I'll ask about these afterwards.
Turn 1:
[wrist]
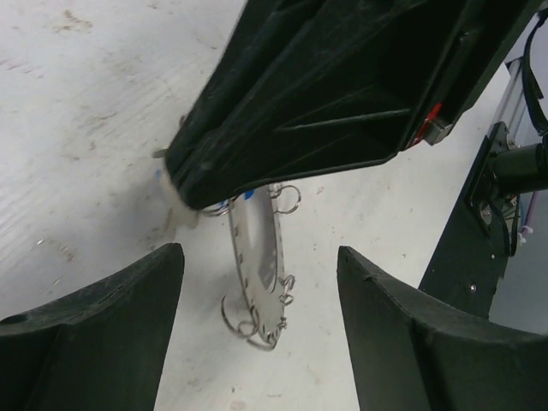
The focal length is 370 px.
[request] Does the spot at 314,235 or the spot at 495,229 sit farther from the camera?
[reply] The spot at 495,229 is deeper.
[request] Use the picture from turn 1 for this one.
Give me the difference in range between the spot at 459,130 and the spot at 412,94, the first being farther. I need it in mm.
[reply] Approximately 372 mm.
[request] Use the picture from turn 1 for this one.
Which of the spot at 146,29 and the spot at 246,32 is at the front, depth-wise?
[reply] The spot at 246,32, I think.
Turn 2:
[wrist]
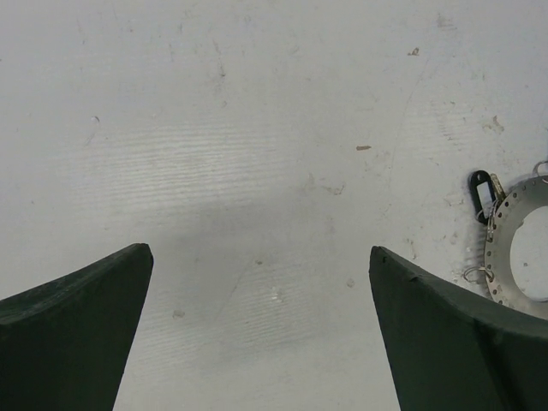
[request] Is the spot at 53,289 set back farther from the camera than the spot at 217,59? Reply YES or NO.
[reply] NO.
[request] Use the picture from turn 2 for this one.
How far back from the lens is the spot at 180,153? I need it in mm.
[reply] Maybe 275 mm.
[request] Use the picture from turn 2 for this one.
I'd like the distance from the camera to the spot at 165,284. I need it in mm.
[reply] Around 274 mm.
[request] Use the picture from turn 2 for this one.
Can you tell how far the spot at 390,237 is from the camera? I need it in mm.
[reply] I'd estimate 306 mm.
